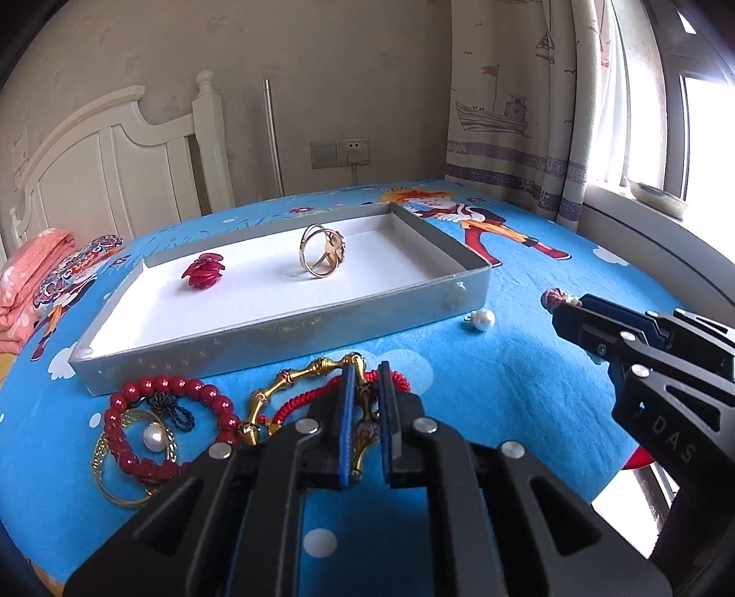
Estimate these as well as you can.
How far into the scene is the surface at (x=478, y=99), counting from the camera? 463 mm
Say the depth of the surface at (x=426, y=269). 226 mm
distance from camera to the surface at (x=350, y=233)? 300 mm
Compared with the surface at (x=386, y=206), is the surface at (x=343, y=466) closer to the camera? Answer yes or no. yes
